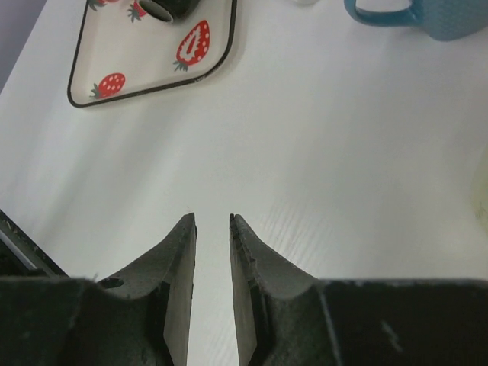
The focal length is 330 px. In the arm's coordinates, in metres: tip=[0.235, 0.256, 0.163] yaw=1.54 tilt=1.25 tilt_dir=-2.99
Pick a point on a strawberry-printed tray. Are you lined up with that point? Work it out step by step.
Strawberry-printed tray: at (141, 55)
Going straight down, the gripper lands at: (299, 254)
Gap right in the picture ~ -0.185 m
Gap up in the picture ~ 0.265 m
Picture right, in the arm's axes = (cos(yaw), sin(yaw)) = (cos(1.54), sin(1.54)) = (0.031, 1.000)
Picture up, in the arm's axes = (-sin(yaw), cos(yaw)) = (-1.000, 0.031)
Move = gap right * picture right + gap up * picture up = -0.185 * (0.031, 1.000) + 0.265 * (-1.000, 0.031) = (-0.271, -0.177) m
Goal = tip + move = (0.235, 0.256) + (-0.271, -0.177) = (-0.036, 0.079) m
Distance to move = sqrt((-0.271)**2 + (-0.177)**2) = 0.324 m
Lined up (within 0.02 m)? 0.324 >= 0.02, so no
